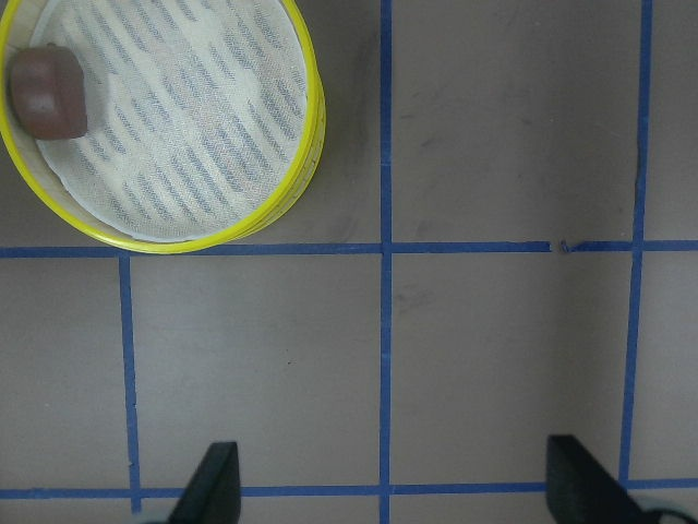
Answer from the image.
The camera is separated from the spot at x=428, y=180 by 18.3 in.
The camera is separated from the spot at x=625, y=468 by 19.6 in.
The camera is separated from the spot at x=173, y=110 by 14.6 in.
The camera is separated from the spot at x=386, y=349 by 18.9 in.
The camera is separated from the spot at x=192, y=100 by 14.6 in.
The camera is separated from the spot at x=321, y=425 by 19.2 in.
